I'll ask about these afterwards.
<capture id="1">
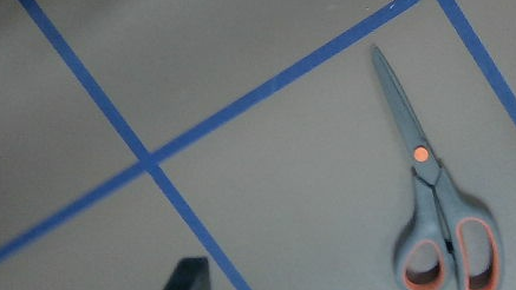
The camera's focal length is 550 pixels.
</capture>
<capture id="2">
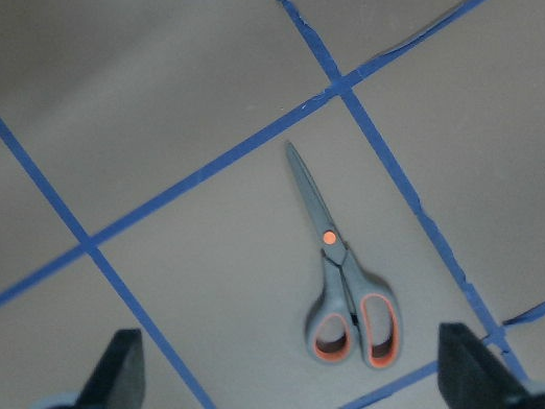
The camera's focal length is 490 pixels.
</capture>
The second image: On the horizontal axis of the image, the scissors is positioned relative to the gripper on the right.
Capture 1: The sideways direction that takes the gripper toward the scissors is right.
